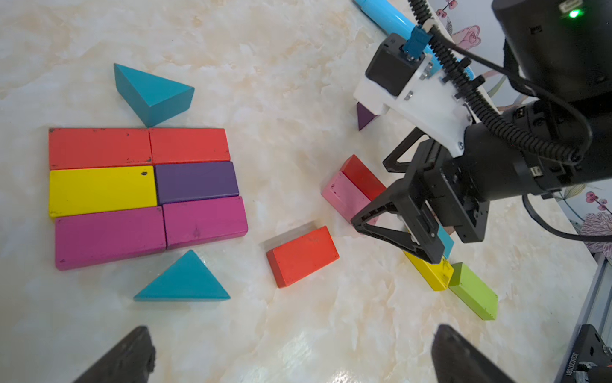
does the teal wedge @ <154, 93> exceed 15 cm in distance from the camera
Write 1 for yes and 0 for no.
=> 1
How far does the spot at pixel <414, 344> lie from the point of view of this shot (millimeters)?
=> approximately 286 mm
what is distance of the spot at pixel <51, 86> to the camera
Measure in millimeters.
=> approximately 205 mm
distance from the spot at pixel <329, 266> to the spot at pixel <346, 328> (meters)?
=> approximately 0.051 m
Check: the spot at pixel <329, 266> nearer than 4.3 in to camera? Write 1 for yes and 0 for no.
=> 0
